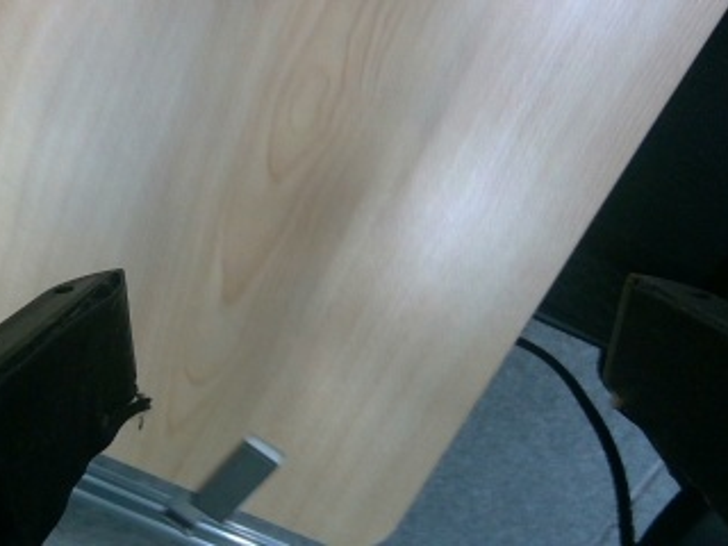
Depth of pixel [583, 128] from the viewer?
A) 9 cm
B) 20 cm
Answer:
B
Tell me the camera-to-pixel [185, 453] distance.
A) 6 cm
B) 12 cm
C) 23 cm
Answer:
C
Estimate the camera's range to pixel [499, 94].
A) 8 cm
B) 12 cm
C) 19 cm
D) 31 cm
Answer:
C
